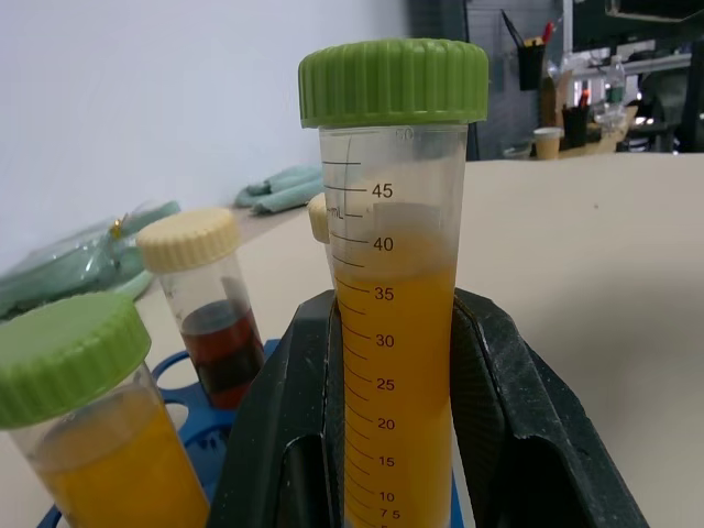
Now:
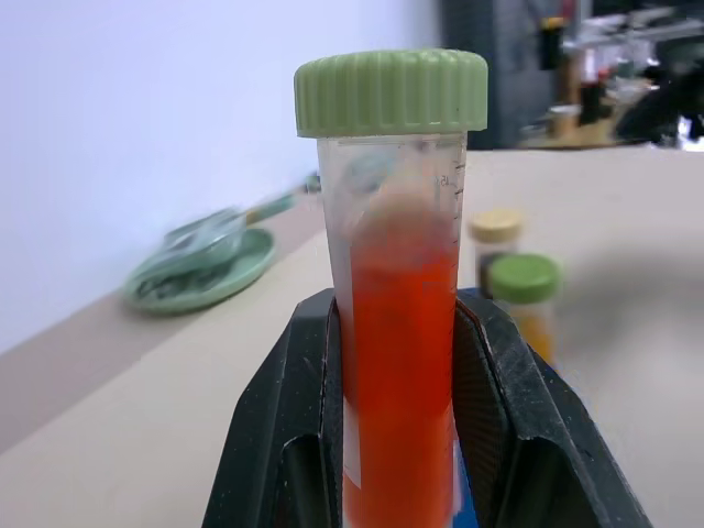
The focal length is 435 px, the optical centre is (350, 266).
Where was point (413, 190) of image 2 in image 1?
moved
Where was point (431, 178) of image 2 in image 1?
moved
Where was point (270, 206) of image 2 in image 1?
[144, 212]
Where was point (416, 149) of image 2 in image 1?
moved
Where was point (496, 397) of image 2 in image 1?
on the gripper
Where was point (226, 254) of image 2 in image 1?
[74, 275]
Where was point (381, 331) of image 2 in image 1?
moved
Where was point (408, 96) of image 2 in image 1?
moved
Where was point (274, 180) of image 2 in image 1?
[197, 192]
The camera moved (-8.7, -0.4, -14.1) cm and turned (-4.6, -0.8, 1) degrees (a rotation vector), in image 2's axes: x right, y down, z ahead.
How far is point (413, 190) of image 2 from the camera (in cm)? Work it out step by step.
In image 1: it moved, so can't triangulate
Estimated depth ≈ 7.1 cm
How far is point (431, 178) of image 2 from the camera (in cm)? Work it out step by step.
In image 1: it moved, so can't triangulate
Estimated depth ≈ 7.1 cm
